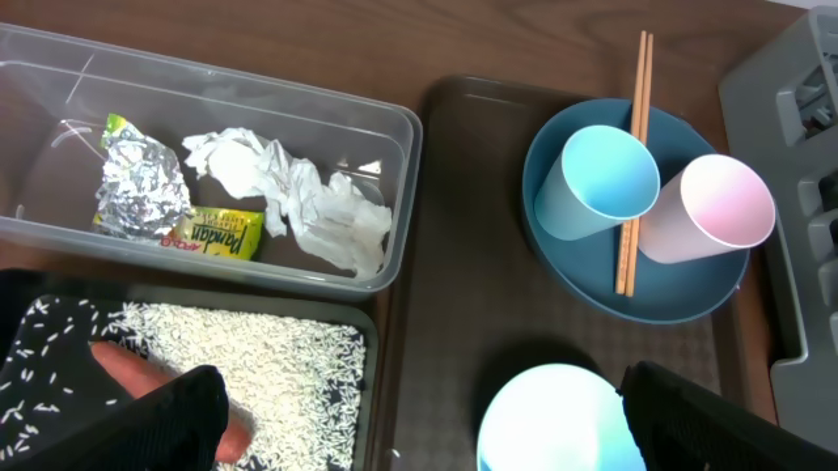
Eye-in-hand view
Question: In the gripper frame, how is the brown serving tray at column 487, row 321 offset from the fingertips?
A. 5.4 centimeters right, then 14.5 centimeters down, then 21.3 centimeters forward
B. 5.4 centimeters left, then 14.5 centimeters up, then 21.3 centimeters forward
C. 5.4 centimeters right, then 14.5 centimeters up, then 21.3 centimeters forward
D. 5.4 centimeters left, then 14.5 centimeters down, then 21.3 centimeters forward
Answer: A. 5.4 centimeters right, then 14.5 centimeters down, then 21.3 centimeters forward

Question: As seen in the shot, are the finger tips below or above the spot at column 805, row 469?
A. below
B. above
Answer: B. above

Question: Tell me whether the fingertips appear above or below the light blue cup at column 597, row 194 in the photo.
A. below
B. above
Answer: A. below

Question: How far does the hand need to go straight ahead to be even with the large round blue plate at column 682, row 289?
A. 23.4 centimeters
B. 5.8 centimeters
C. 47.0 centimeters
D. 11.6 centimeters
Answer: A. 23.4 centimeters

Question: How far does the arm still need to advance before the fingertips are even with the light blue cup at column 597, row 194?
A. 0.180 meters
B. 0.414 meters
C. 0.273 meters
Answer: C. 0.273 meters

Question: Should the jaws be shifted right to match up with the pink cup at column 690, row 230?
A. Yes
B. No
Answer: A. Yes

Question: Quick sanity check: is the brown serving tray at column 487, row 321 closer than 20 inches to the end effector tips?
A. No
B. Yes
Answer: B. Yes

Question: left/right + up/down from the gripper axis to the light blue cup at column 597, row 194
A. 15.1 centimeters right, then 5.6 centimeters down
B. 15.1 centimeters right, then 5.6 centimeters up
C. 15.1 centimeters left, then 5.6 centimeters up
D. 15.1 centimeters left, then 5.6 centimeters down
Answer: A. 15.1 centimeters right, then 5.6 centimeters down

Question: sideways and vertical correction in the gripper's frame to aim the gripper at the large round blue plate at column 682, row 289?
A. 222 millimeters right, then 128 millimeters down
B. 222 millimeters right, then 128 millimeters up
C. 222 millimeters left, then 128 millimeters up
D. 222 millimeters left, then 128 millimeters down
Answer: A. 222 millimeters right, then 128 millimeters down

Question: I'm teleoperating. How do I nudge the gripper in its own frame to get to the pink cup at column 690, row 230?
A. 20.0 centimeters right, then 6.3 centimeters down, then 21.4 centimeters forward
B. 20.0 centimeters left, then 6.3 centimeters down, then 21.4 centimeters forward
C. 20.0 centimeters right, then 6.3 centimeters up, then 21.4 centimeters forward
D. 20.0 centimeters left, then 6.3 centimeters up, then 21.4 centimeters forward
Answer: A. 20.0 centimeters right, then 6.3 centimeters down, then 21.4 centimeters forward

